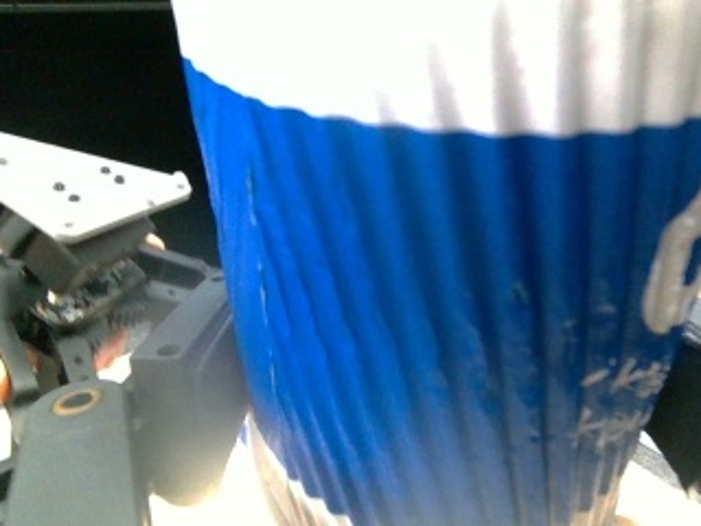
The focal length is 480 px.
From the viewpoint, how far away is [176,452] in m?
0.068

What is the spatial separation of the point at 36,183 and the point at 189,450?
6.33 inches

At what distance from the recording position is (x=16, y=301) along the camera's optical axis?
20.0 cm

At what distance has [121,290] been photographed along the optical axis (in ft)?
0.742

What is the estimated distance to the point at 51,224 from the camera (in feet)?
0.587

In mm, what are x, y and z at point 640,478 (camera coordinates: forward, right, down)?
(459, 295, 220)

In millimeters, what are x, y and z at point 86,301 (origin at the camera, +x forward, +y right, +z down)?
(213, -113, 17)

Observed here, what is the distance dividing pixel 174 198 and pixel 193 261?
0.061 metres

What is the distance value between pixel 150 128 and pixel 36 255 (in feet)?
1.843

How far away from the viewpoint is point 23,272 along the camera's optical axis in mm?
200

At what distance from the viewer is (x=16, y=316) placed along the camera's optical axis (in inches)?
7.94

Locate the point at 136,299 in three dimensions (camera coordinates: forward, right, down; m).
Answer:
(0.234, -0.101, 0.017)

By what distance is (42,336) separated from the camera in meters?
0.208

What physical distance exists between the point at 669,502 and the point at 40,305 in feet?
1.766

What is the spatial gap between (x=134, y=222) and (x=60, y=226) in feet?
0.097

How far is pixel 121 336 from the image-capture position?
0.232m

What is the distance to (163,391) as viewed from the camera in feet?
0.215

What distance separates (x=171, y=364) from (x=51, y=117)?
2.254 ft
